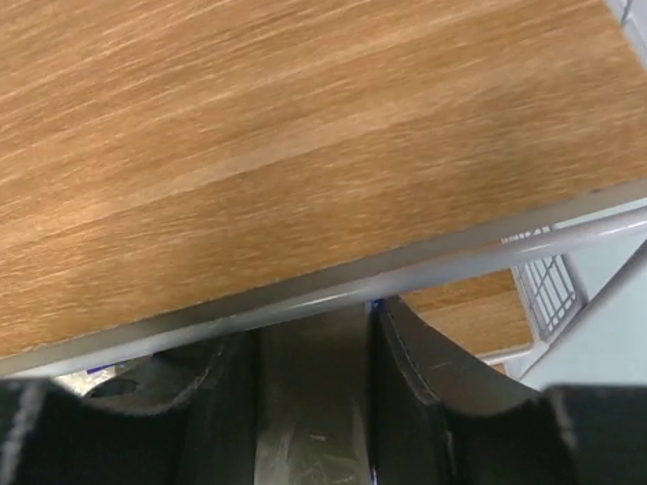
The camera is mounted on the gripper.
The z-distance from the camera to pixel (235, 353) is 9.7 centimeters.
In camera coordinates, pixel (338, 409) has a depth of 12.2 centimeters.
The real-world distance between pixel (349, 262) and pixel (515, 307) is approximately 16.8 centimeters.
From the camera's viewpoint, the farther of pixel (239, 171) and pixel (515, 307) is pixel (515, 307).
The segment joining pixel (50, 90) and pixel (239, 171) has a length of 4.6 centimeters.
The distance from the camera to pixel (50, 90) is 10.1 centimeters.
